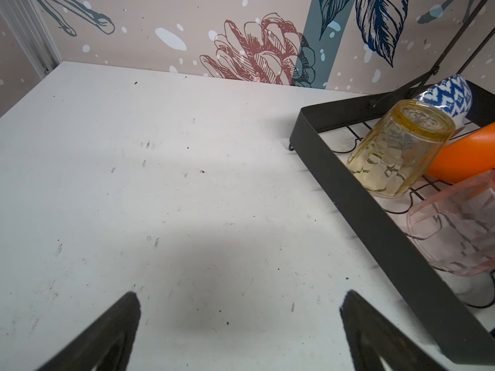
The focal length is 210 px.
the blue-patterned bowl at pixel <447, 94> relative to gripper: 0.287 metres right, 0.059 metres up, 0.237 metres forward
fingertip plane to the orange bowl at pixel <486, 150>: 0.200 metres
the dish rack at pixel <332, 125> offset from fingertips along pointing direction: 0.323 metres
